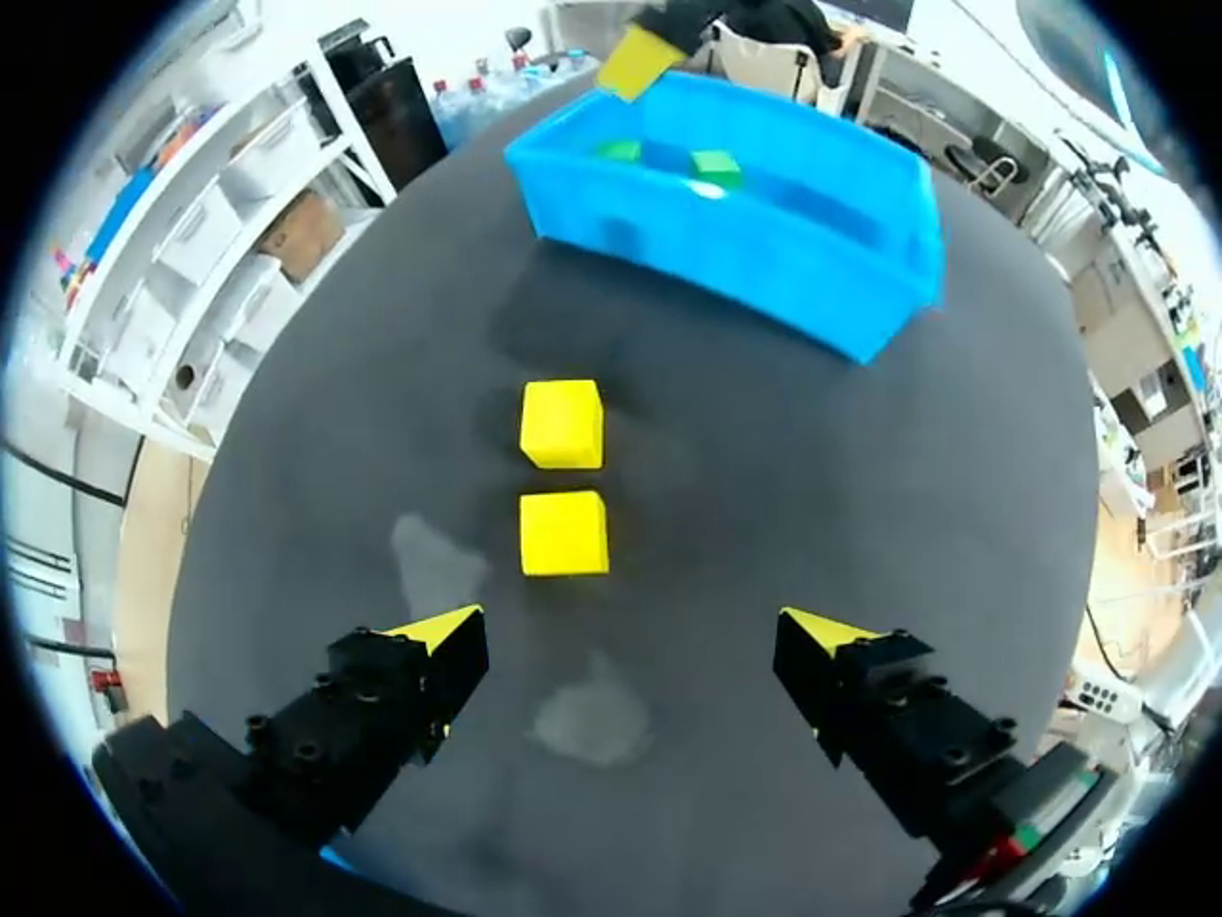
the green cube @ (715, 167)-the yellow cube @ (562, 524) closer to camera - the yellow cube
gripper opening for the yellow cube @ (562, 524) - 33 mm
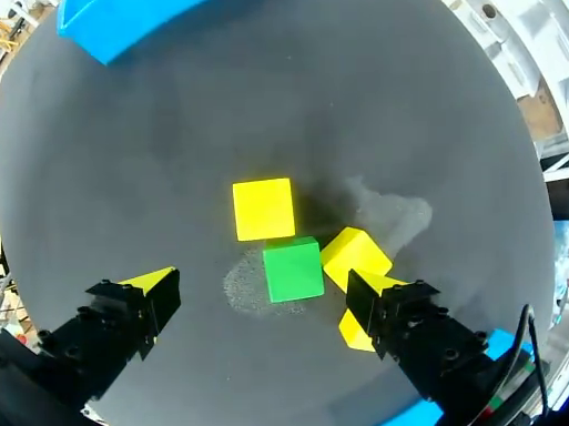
gripper opening for the green cube @ (292, 263) - 28 mm
